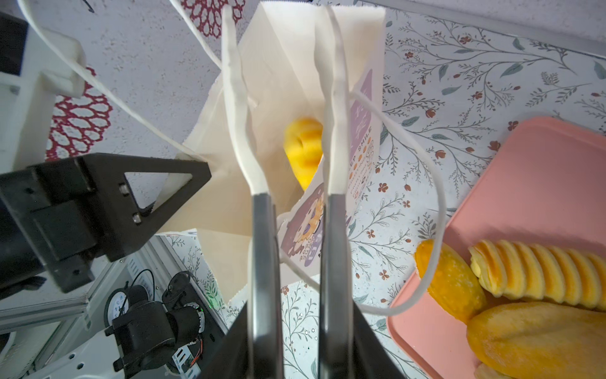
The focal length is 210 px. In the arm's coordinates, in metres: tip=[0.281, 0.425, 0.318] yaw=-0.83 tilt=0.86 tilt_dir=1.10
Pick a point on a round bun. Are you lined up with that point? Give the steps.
Round bun: pixel (449, 279)
Going straight down, the gripper lands at: (298, 305)
Error right in the image ≈ 0.107 m
Error up in the image ≈ -0.003 m
Image right, in the arm's axes = (cos(yaw), sin(yaw)) = (cos(-0.83), sin(-0.83)) = (0.675, -0.738)
Image up, in the arm's axes = (-sin(yaw), cos(yaw)) = (0.738, 0.675)
Move = error right × image right + error up × image up = 0.107 × (0.675, -0.738) + (-0.003) × (0.738, 0.675) = (0.070, -0.081) m
New position = tip + move = (0.281, 0.425) + (0.070, -0.081) = (0.351, 0.344) m
Distance to move = √(0.070² + (-0.081)²) = 0.107 m
Lined up (within 0.02 m)? 0.107 ≥ 0.02, so no
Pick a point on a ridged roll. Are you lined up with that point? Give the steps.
Ridged roll: pixel (537, 272)
Going straight down, the gripper lands at: (298, 305)
Error right in the image ≈ 0.197 m
Error up in the image ≈ 0.005 m
Image right, in the arm's axes = (cos(yaw), sin(yaw)) = (cos(-0.83), sin(-0.83)) = (0.675, -0.738)
Image up, in the arm's axes = (-sin(yaw), cos(yaw)) = (0.738, 0.675)
Move = error right × image right + error up × image up = 0.197 × (0.675, -0.738) + 0.005 × (0.738, 0.675) = (0.137, -0.142) m
New position = tip + move = (0.281, 0.425) + (0.137, -0.142) = (0.418, 0.283) m
Distance to move = √(0.137² + (-0.142)²) = 0.197 m
Lined up (within 0.02 m)? 0.197 ≥ 0.02, so no
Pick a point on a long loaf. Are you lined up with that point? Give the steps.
Long loaf: pixel (537, 338)
Going straight down, the gripper lands at: (298, 305)
Error right in the image ≈ 0.168 m
Error up in the image ≈ -0.052 m
Image right, in the arm's axes = (cos(yaw), sin(yaw)) = (cos(-0.83), sin(-0.83)) = (0.675, -0.738)
Image up, in the arm's axes = (-sin(yaw), cos(yaw)) = (0.738, 0.675)
Move = error right × image right + error up × image up = 0.168 × (0.675, -0.738) + (-0.052) × (0.738, 0.675) = (0.075, -0.159) m
New position = tip + move = (0.281, 0.425) + (0.075, -0.159) = (0.356, 0.266) m
Distance to move = √(0.075² + (-0.159)²) = 0.176 m
Lined up (within 0.02 m)? 0.176 ≥ 0.02, so no
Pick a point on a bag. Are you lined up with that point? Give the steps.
Bag: pixel (288, 65)
Going straight down, the gripper lands at: (298, 305)
Error right in the image ≈ -0.035 m
Error up in the image ≈ 0.196 m
Image right, in the arm's axes = (cos(yaw), sin(yaw)) = (cos(-0.83), sin(-0.83)) = (0.675, -0.738)
Image up, in the arm's axes = (-sin(yaw), cos(yaw)) = (0.738, 0.675)
Move = error right × image right + error up × image up = -0.035 × (0.675, -0.738) + 0.196 × (0.738, 0.675) = (0.121, 0.158) m
New position = tip + move = (0.281, 0.425) + (0.121, 0.158) = (0.402, 0.583) m
Distance to move = √(0.121² + 0.158²) = 0.199 m
Lined up (within 0.02 m)? 0.199 ≥ 0.02, so no
